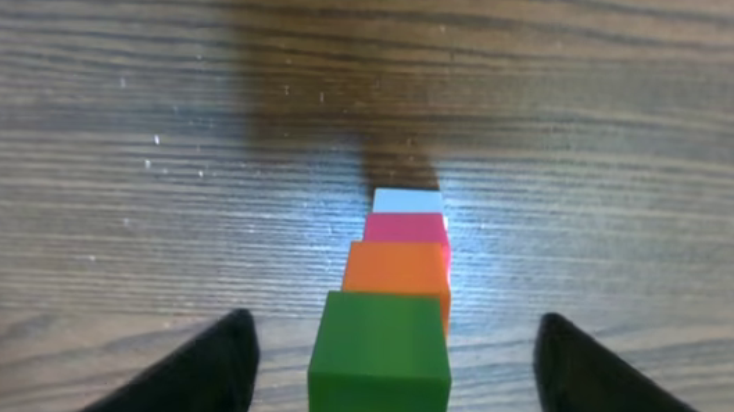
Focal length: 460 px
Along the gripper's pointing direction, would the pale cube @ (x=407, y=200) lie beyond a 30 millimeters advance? yes
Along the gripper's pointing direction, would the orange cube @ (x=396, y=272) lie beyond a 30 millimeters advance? no
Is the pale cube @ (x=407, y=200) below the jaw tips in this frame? no
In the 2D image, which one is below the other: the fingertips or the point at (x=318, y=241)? the fingertips
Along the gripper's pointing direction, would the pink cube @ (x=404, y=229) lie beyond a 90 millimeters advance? no
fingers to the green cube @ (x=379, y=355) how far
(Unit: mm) 16
